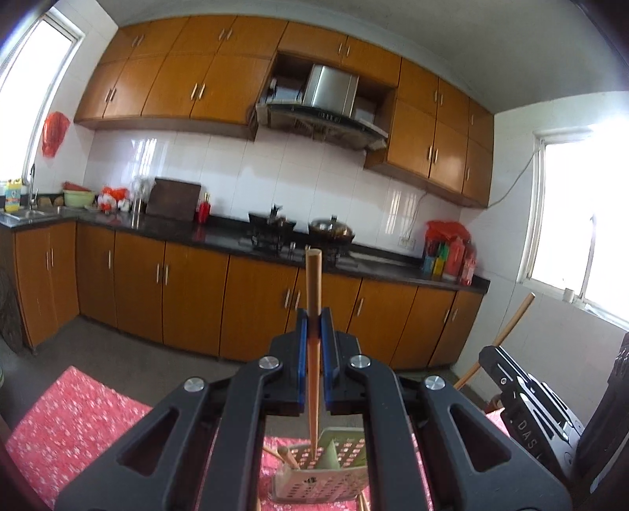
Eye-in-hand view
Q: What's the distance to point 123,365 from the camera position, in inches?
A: The camera is 37.1 inches from point 123,365.
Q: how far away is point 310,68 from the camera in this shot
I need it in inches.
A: The depth is 53.0 inches.
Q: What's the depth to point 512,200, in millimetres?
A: 1419 millimetres from the camera.
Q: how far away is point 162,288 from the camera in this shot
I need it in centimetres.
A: It's roughly 115.8 centimetres from the lens.
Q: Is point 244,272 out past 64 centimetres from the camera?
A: yes
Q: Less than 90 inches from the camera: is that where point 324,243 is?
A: yes
